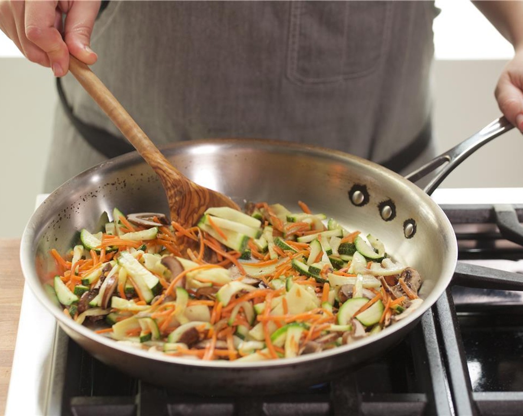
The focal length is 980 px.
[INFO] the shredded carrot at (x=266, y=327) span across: 3 mm
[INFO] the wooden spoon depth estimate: 703 mm
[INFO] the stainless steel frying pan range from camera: 783 mm
